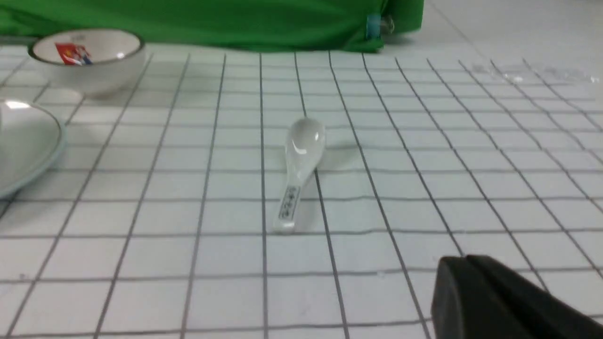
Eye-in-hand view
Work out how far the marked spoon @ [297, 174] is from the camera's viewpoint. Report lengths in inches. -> Depth: 14.6 inches.
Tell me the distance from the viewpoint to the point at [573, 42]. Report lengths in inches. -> It's about 29.7 inches away.
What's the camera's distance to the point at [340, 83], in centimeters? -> I'd estimate 55.1 centimeters.
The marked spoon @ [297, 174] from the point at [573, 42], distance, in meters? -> Best guess: 0.652 meters.
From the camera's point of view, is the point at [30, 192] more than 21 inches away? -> nope
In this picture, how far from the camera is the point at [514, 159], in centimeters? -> It's 43.3 centimeters away.
